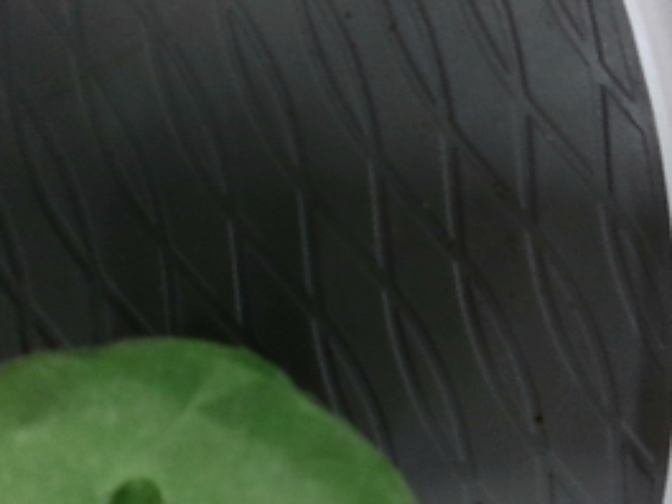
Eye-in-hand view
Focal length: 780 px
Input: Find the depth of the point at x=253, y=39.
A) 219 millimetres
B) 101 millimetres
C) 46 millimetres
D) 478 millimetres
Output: B) 101 millimetres
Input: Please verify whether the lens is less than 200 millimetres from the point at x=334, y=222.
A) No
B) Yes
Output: B) Yes
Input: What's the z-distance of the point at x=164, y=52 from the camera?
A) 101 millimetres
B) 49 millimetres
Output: A) 101 millimetres
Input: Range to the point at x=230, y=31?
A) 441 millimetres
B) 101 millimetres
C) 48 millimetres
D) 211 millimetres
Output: B) 101 millimetres
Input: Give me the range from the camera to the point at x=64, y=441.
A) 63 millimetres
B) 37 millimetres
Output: A) 63 millimetres
